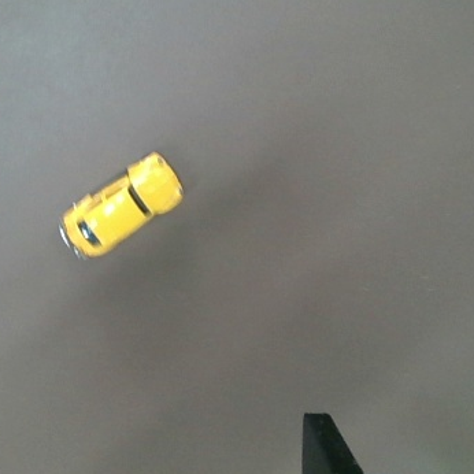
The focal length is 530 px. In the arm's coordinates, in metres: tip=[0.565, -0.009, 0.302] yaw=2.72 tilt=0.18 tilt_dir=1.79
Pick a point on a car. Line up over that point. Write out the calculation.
Car: at (123, 204)
Going straight down, the gripper lands at: (130, 217)
Error right in the picture ≈ -0.005 m
Error up in the picture ≈ 0.011 m
Picture right, in the arm's axes = (cos(yaw), sin(yaw)) = (cos(2.72), sin(2.72)) = (-0.912, 0.409)
Picture up, in the arm's axes = (-sin(yaw), cos(yaw)) = (-0.409, -0.912)
Move = error right × picture right + error up × picture up = -0.005 × (-0.912, 0.409) + 0.011 × (-0.409, -0.912) = (0.000, -0.012) m
Goal = tip + move = (0.565, -0.009) + (0.000, -0.012) = (0.565, -0.021) m
Length of the move = √(0.000² + (-0.012)²) = 0.012 m
Already lined up (within 0.02 m)? 0.012 < 0.02, so yes
